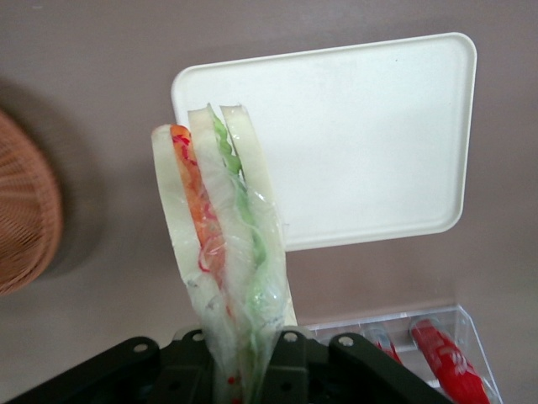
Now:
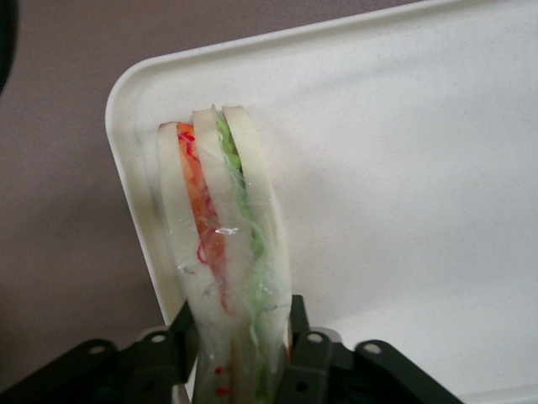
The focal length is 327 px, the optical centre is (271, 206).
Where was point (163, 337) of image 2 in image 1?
on the gripper
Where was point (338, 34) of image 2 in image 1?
[274, 60]
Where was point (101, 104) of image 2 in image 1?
[168, 83]
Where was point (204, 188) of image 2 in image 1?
moved
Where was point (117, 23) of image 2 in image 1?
[178, 48]
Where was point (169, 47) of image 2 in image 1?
[200, 60]
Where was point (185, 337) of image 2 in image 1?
on the gripper
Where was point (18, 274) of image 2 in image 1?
[121, 161]
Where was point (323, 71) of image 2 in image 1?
[267, 75]
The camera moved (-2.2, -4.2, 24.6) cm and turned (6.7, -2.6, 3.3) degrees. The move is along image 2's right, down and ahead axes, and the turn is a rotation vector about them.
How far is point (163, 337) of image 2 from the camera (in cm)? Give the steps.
In image 1: it moves with the camera, so can't triangulate
Estimated depth ~ 11.7 cm
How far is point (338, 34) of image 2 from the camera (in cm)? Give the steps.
In image 1: (274, 60)
Lens distortion: small
With the camera's turn undone = (274, 60) rotated by (-6.7, 2.6, -3.3) degrees = (281, 103)
Parallax in y = 103 - 34 = 69 px
Pixels from centre = 103 - 206 = -103 px
Depth = (focal length * move down - pixels from centre * move ahead) / parallax = (327 * (-4.2) - (-103) * 24.6) / 69 = (-1373.4 - (-2533.8)) / 69 = 1160.4 / 69 = 16.8 cm
